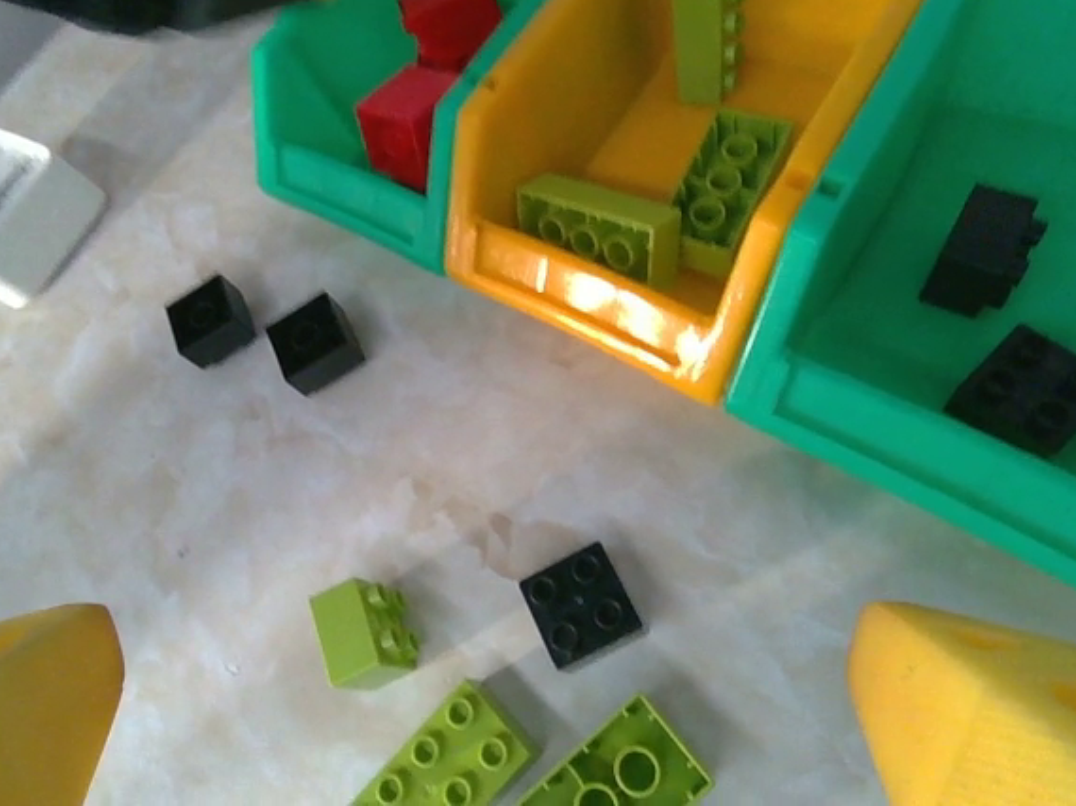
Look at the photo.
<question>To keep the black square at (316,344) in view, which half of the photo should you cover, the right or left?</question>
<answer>Right</answer>
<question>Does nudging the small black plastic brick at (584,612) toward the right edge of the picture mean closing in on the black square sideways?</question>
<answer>No</answer>
